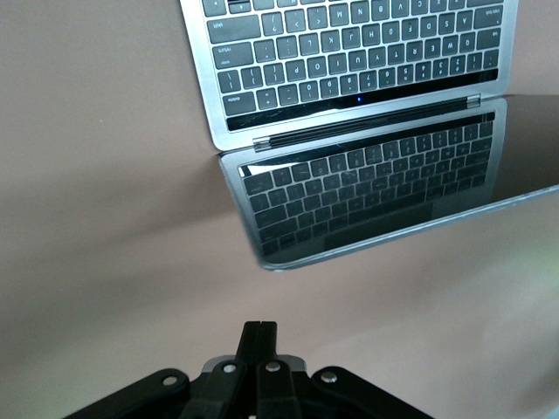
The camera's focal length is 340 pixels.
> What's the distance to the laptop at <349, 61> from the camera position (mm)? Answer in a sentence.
Seen from the camera, the laptop at <349, 61> lies at a depth of 294 millimetres.
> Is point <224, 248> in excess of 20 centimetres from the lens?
Yes
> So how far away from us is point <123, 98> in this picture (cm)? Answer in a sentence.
The z-distance from the camera to point <123, 98> is 26.5 centimetres.
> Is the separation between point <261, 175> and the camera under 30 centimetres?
Yes
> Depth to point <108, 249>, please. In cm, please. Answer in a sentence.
Along the camera's viewing axis, point <108, 249> is 30.5 centimetres out.
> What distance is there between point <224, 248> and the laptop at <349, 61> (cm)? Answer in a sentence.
Going straight from point <224, 248> to the laptop at <349, 61> covers 20.7 centimetres.
